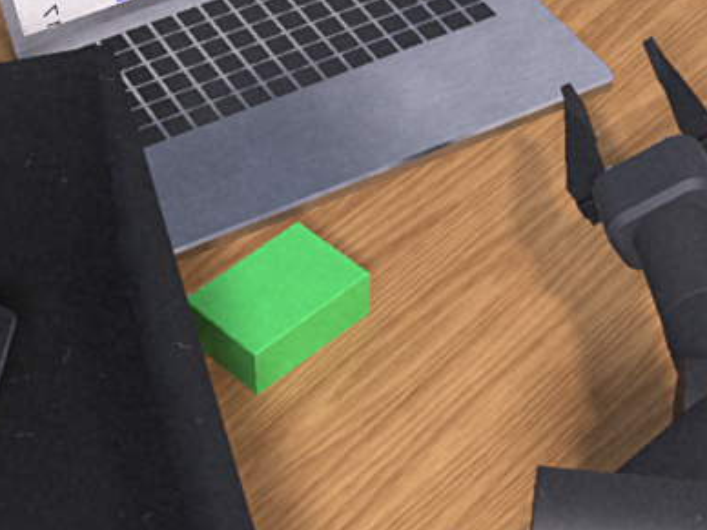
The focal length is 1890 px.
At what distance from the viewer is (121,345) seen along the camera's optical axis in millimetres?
1088

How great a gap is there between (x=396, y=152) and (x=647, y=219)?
0.242m

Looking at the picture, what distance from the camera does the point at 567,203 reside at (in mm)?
1173

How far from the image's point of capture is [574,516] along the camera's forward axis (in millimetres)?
666

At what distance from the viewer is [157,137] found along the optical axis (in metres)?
1.197

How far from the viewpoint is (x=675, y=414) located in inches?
35.87

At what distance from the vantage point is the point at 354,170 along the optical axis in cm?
117.7

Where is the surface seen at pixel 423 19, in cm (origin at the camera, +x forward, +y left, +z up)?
(127.8, -4.7, 16.5)

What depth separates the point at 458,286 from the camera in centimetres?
112.4

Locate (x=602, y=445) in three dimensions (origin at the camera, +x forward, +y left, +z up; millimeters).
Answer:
(1041, -136, -99)

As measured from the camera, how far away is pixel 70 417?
1050mm

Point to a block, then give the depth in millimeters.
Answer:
(279,306), 1065 millimeters
